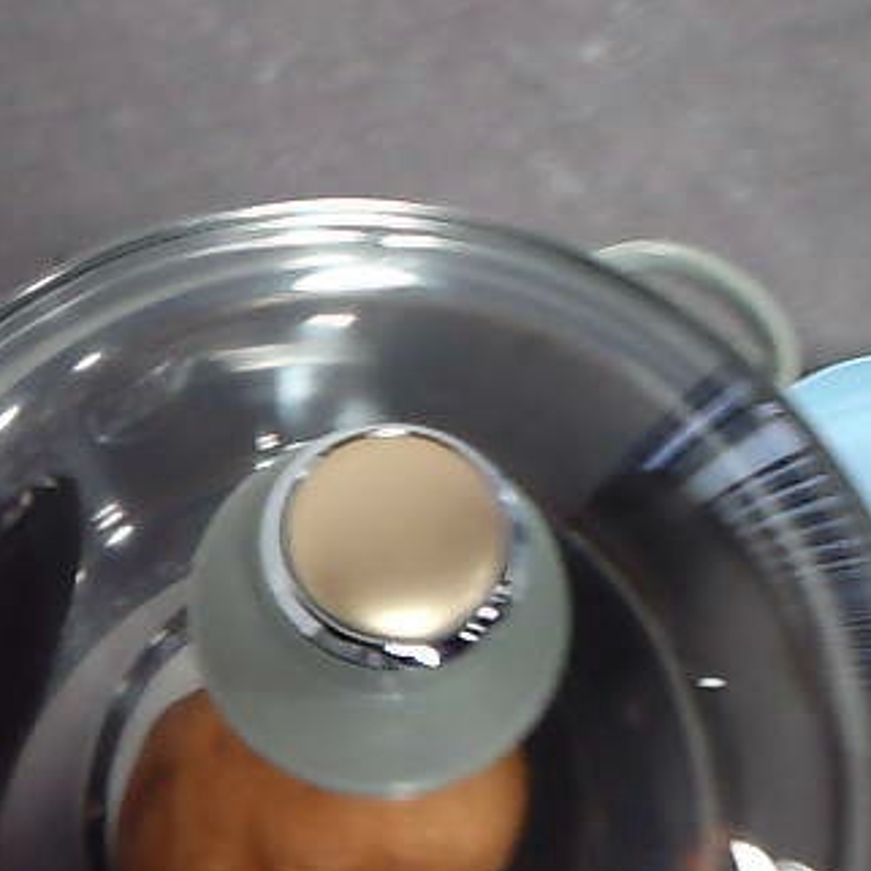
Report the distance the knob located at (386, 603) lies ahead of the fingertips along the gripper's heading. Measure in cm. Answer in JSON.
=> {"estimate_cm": 6.2}
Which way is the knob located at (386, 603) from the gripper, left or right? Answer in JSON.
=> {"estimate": "left"}
